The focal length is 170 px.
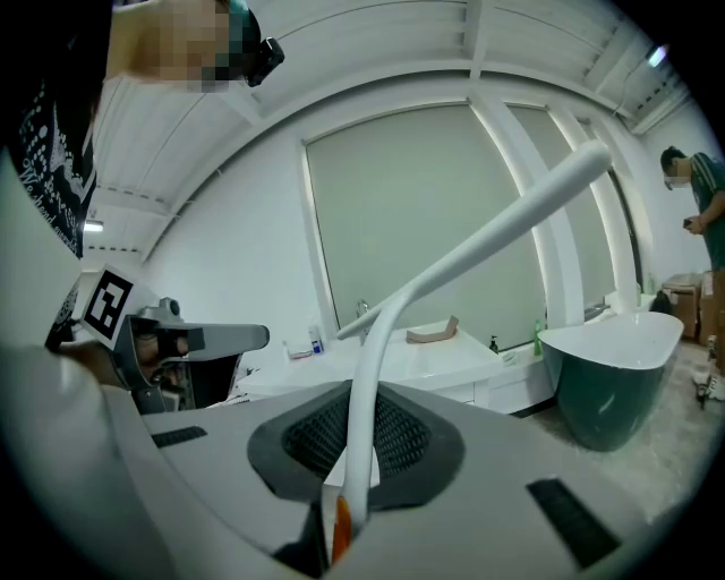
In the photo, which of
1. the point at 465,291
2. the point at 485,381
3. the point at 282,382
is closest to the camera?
the point at 485,381

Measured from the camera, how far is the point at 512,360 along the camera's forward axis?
2.666ft

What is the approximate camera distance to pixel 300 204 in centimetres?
106.2

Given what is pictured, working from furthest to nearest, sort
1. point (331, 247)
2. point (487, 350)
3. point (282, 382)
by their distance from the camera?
point (331, 247) > point (282, 382) > point (487, 350)

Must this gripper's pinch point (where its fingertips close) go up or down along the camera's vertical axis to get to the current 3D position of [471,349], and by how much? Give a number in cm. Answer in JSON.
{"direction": "down", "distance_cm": 16.2}

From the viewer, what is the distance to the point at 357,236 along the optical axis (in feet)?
3.805

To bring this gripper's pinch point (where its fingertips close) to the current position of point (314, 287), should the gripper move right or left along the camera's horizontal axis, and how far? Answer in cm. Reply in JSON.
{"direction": "left", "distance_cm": 30.3}

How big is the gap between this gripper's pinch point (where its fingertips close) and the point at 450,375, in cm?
45.8

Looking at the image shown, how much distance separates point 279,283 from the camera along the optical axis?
3.608 ft

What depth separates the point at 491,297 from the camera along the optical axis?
98.5cm

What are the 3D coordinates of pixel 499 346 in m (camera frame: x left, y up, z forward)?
(-0.946, -0.384, 0.982)

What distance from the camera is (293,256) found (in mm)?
1072

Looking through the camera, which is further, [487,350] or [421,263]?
[421,263]

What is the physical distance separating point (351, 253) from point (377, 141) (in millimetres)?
931

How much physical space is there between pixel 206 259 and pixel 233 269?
48.6cm

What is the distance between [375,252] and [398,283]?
26.4 cm

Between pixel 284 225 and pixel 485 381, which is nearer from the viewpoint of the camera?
pixel 485 381

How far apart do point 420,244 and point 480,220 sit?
0.451 m

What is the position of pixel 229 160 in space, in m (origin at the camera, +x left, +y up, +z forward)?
(1.387, 1.354, 1.225)

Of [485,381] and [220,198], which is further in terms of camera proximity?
[220,198]

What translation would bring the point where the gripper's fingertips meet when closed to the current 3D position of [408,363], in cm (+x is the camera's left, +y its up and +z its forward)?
(-17.6, -21.9, 50.1)

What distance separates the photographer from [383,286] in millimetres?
1140

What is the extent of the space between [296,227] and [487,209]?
130.4 centimetres

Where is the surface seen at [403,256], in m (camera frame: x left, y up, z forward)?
(-0.265, 0.230, 1.102)

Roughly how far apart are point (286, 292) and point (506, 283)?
4.893 ft

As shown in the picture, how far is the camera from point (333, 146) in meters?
1.154

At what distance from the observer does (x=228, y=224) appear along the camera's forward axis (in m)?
1.229
